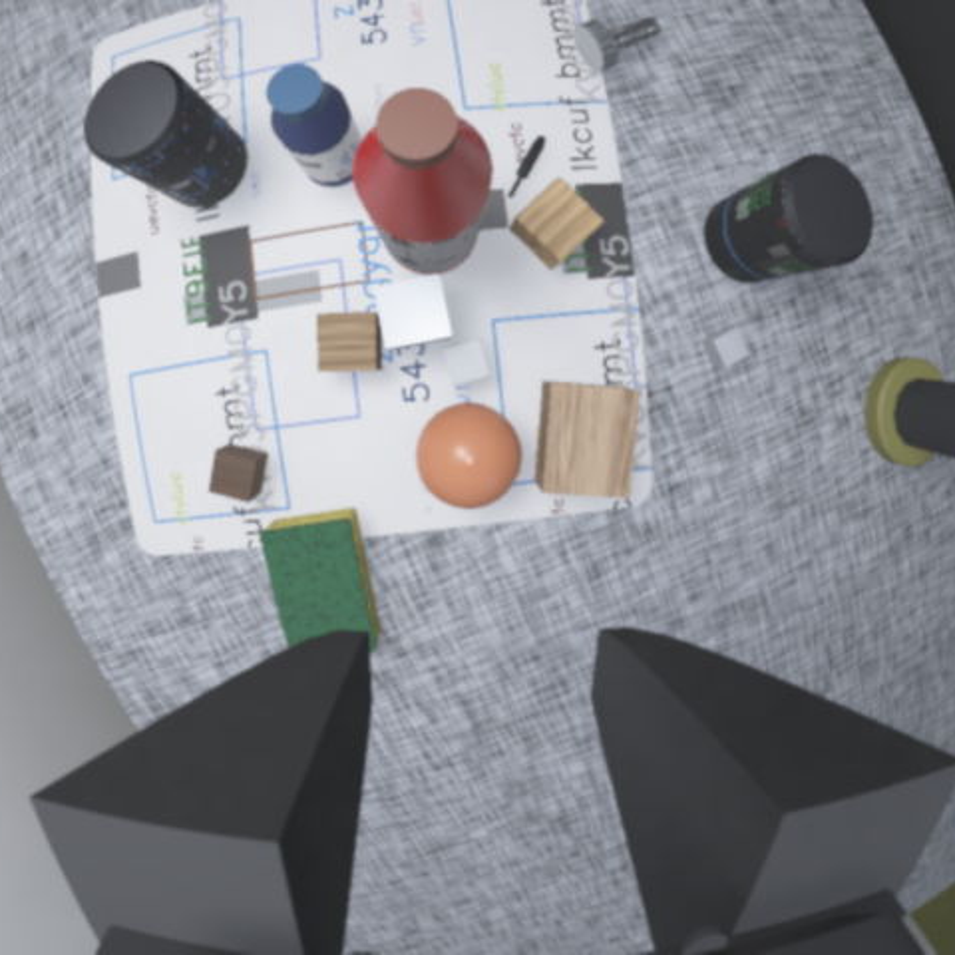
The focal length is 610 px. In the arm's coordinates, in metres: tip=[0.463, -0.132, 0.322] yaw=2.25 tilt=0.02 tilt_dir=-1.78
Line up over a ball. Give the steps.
Ball: pixel (468, 456)
Going straight down, the gripper lands at: (460, 472)
Offset right in the image ≈ 0.005 m
Offset up in the image ≈ 0.009 m
Image right, in the arm's axes = (cos(yaw), sin(yaw)) = (cos(2.25), sin(2.25)) = (-0.628, 0.778)
Image up, in the arm's axes = (-sin(yaw), cos(yaw)) = (-0.778, -0.628)
Move = offset right × image right + offset up × image up = 0.005 × (-0.628, 0.778) + 0.009 × (-0.778, -0.628) = (-0.010, -0.002) m
New position = tip + move = (0.463, -0.132) + (-0.010, -0.002) = (0.453, -0.134) m
Length of the move = √((-0.010)² + (-0.002)²) = 0.010 m
Lined up to begin with (within 0.02 m)? 0.010 < 0.02, so yes
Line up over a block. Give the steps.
Block: pixel (466, 363)
Going straight down, the gripper lands at: (460, 472)
Offset right in the image ≈ 0.005 m
Offset up in the image ≈ 0.063 m
Image right, in the arm's axes = (cos(yaw), sin(yaw)) = (cos(2.25), sin(2.25)) = (-0.628, 0.778)
Image up, in the arm's axes = (-sin(yaw), cos(yaw)) = (-0.778, -0.628)
Move = offset right × image right + offset up × image up = 0.005 × (-0.628, 0.778) + 0.063 × (-0.778, -0.628) = (-0.052, -0.036) m
New position = tip + move = (0.463, -0.132) + (-0.052, -0.036) = (0.411, -0.168) m
Length of the move = √((-0.052)² + (-0.036)²) = 0.063 m
Lined up to begin with (within 0.02 m)? 0.063 ≥ 0.02, so no
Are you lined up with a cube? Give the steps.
Cube: pixel (349, 341)
Going straight down, the gripper lands at: (460, 472)
Offset right in the image ≈ -0.069 m
Offset up in the image ≈ 0.077 m
Image right, in the arm's axes = (cos(yaw), sin(yaw)) = (cos(2.25), sin(2.25)) = (-0.628, 0.778)
Image up, in the arm's axes = (-sin(yaw), cos(yaw)) = (-0.778, -0.628)
Move = offset right × image right + offset up × image up = -0.069 × (-0.628, 0.778) + 0.077 × (-0.778, -0.628) = (-0.017, -0.102) m
New position = tip + move = (0.463, -0.132) + (-0.017, -0.102) = (0.446, -0.234) m
Length of the move = √((-0.017)² + (-0.102)²) = 0.103 m
Lined up (within 0.02 m)? 0.103 ≥ 0.02, so no
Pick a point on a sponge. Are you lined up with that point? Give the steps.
Sponge: pixel (321, 575)
Going straight down, the gripper lands at: (460, 472)
Offset right in the image ≈ -0.091 m
Offset up in the image ≈ -0.077 m
Image right, in the arm's axes = (cos(yaw), sin(yaw)) = (cos(2.25), sin(2.25)) = (-0.628, 0.778)
Image up, in the arm's axes = (-sin(yaw), cos(yaw)) = (-0.778, -0.628)
Move = offset right × image right + offset up × image up = -0.091 × (-0.628, 0.778) + (-0.077) × (-0.778, -0.628) = (0.117, -0.022) m
New position = tip + move = (0.463, -0.132) + (0.117, -0.022) = (0.580, -0.154) m
Length of the move = √(0.117² + (-0.022)²) = 0.119 m
Lined up (within 0.02 m)? 0.119 ≥ 0.02, so no
